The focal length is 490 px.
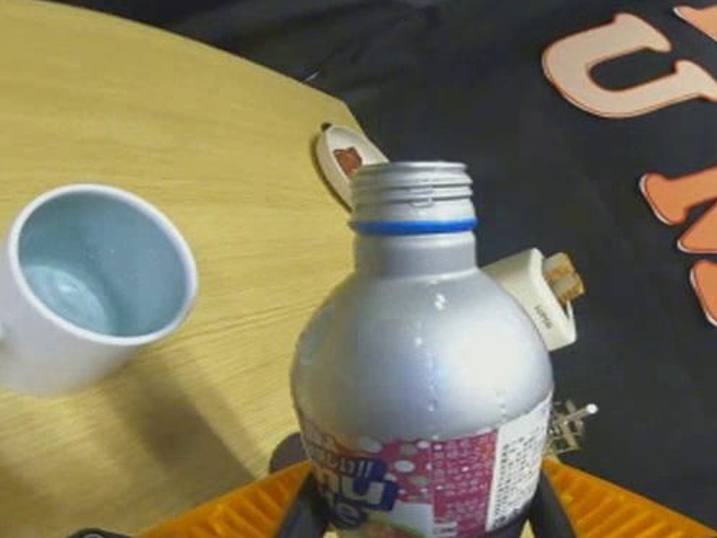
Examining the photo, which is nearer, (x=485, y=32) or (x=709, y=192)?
(x=709, y=192)

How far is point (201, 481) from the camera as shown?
0.23 metres

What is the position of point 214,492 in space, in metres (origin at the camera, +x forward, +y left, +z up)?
(0.232, 0.094, -0.166)

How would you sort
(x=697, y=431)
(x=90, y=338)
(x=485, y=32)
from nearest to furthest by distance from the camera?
(x=90, y=338) < (x=697, y=431) < (x=485, y=32)

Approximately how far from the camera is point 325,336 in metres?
0.10

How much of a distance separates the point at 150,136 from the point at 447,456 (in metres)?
0.42

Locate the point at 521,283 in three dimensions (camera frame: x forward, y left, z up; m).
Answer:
(0.508, -0.178, -0.020)

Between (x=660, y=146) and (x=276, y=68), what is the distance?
88.8cm

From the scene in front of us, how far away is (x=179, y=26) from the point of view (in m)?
0.82

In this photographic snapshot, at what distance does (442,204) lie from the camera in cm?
9.9

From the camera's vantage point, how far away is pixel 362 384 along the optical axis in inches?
3.61

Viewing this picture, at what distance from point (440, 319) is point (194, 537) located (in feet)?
0.30

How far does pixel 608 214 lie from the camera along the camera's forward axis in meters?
0.74

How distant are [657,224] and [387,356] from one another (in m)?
0.79

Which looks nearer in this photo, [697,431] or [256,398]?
[256,398]

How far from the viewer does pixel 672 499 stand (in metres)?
0.63

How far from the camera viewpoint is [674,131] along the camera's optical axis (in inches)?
26.08

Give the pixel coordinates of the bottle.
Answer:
(420, 387)
